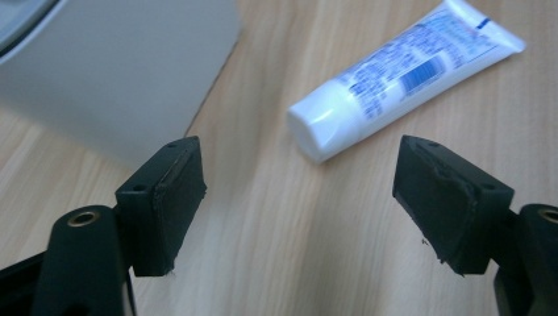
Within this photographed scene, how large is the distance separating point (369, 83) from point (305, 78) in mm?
55

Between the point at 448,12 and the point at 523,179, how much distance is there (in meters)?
0.113

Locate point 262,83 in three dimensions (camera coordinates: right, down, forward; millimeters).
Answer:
(-12, -55, 211)

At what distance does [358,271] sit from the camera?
0.511 feet

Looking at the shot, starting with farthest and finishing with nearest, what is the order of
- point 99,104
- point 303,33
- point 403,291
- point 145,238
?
point 303,33 → point 403,291 → point 99,104 → point 145,238

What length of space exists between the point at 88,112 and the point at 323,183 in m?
0.127

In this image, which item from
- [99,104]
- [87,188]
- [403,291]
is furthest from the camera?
[87,188]

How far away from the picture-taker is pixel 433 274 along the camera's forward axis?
15.0 cm

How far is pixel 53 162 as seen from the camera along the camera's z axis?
0.211 metres

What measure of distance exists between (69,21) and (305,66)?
14.7cm

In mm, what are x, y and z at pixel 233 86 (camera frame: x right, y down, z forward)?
(-34, -54, 213)

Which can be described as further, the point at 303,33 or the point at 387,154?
the point at 303,33

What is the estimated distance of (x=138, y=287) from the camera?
0.169 m

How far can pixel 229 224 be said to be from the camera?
0.175 meters

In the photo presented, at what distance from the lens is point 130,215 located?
7.0 centimetres

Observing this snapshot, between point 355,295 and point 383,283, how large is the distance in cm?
1.6

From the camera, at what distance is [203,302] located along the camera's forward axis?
0.161m

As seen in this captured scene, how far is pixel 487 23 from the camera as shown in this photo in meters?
0.182

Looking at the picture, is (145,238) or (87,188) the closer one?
(145,238)

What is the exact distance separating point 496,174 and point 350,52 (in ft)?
0.405

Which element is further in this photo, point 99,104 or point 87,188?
point 87,188

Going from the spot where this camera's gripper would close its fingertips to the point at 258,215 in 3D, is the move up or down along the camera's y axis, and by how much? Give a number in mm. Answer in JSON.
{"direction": "down", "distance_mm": 33}

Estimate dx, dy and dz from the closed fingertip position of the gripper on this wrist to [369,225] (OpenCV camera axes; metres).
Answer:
(0.042, 0.037, 0.052)

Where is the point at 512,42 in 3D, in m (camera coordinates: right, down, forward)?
(0.148, -0.073, 0.180)

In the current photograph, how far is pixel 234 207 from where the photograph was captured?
0.179 metres

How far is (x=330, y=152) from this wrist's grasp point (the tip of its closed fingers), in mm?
60

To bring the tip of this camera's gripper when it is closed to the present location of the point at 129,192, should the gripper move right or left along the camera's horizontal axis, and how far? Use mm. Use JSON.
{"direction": "left", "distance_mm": 46}
